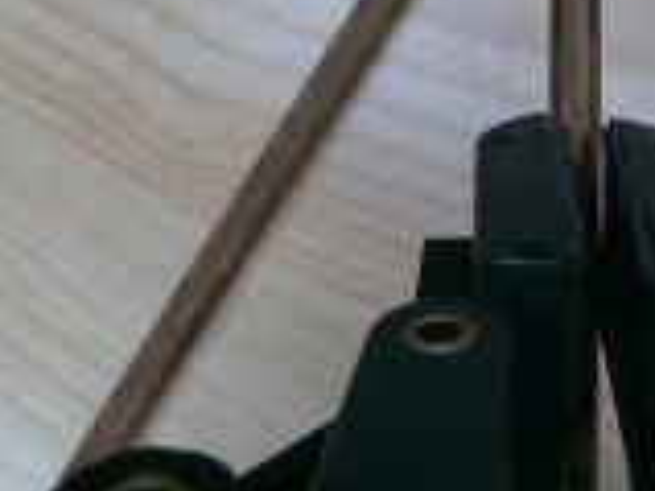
the point at (59,385) distance from viewpoint	159 mm
farther item, the point at (72,96) vs the point at (644,414)	the point at (72,96)
straight-line distance the point at (59,385) to the point at (72,96)	51 mm
the point at (599,183) to the point at (376,183) dist	64 mm
the point at (599,183) vs the point at (632,96) closest	the point at (599,183)
measured depth of the point at (203,361)	156 mm
the point at (376,183) range from camera	159 mm
